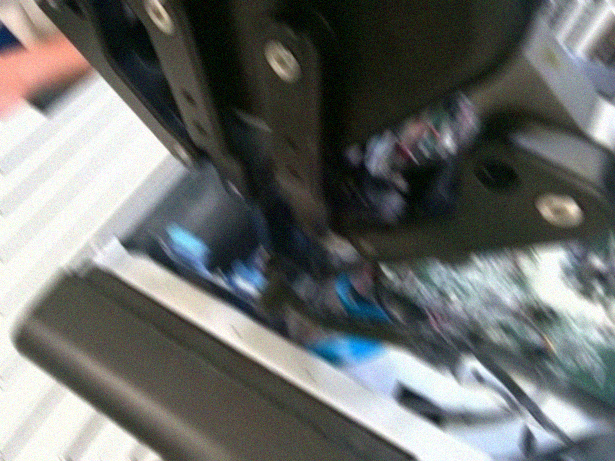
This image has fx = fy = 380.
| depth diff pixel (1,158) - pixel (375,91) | 11.8 inches |
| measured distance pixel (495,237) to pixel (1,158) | 18.0 inches |
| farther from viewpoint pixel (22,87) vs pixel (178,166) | Pixel (22,87) |
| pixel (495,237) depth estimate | 3.3 inches |
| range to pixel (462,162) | 2.8 inches |
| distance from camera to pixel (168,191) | 6.3 inches |
